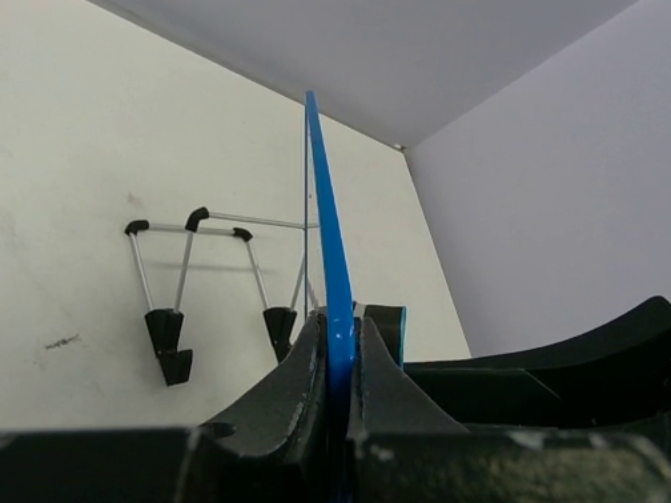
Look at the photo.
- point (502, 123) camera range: 102.2 cm
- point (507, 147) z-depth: 100.6 cm
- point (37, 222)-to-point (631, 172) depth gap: 38.6 cm
